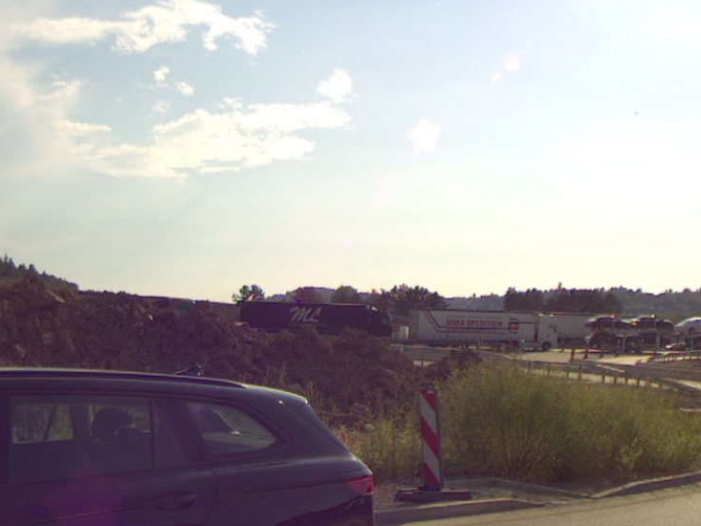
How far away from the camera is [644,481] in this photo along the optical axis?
41.0 feet

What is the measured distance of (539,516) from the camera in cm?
958

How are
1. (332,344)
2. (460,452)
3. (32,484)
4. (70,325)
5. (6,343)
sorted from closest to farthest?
1. (32,484)
2. (460,452)
3. (6,343)
4. (70,325)
5. (332,344)

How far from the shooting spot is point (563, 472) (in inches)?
517

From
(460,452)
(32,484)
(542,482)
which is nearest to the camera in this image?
(32,484)

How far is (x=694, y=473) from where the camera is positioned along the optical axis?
13.6 metres

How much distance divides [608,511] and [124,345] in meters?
11.0

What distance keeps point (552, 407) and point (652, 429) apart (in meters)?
1.37

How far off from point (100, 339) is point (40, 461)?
47.9 ft

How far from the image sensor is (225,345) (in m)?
18.5

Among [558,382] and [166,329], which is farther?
[166,329]

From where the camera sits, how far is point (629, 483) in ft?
40.4

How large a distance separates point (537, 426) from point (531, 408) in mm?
364

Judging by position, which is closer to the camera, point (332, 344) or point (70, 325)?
point (70, 325)

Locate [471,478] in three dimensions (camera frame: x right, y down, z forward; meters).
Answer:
(1.59, 2.76, 12.59)

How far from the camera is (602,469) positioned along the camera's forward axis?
42.9ft

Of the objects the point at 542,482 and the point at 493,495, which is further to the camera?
the point at 542,482

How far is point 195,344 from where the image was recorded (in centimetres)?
1860

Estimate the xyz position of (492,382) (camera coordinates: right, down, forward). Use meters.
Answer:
(1.98, 1.63, 13.48)

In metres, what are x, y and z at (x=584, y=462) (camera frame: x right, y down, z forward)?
(3.36, 2.80, 13.95)

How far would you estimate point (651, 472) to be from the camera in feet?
42.1

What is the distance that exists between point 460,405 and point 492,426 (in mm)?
581

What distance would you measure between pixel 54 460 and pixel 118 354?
14001 mm
